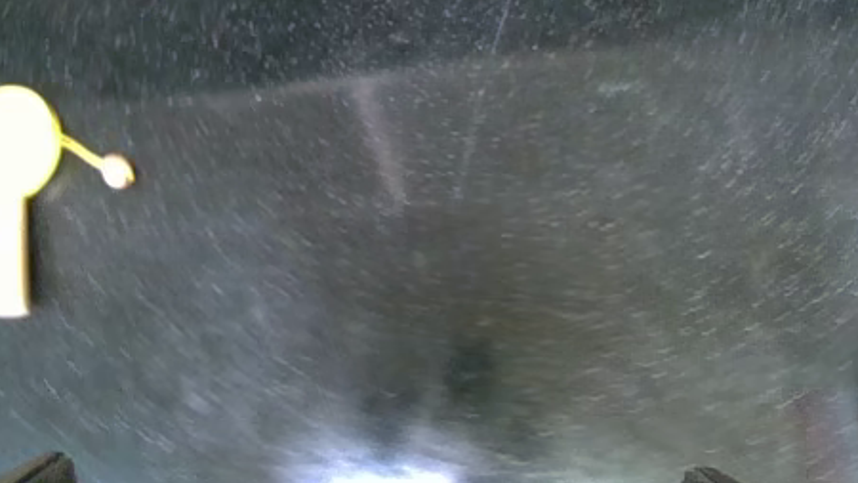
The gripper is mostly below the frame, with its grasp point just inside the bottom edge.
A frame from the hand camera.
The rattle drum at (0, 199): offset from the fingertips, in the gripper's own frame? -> left 0.168 metres, down 0.025 metres and forward 0.180 metres
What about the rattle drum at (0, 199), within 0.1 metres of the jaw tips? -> no
